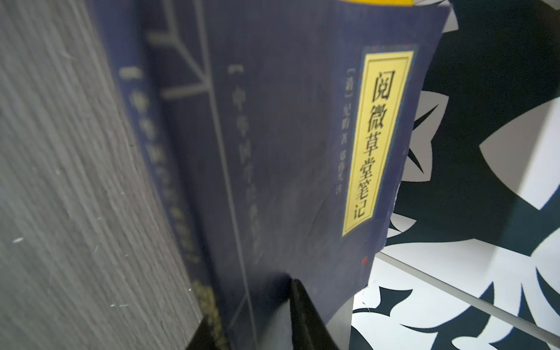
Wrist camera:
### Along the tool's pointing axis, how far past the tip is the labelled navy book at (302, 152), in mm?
Roughly 17 millimetres

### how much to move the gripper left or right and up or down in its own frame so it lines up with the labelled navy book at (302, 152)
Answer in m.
Right 0.016 metres / up 0.059 metres

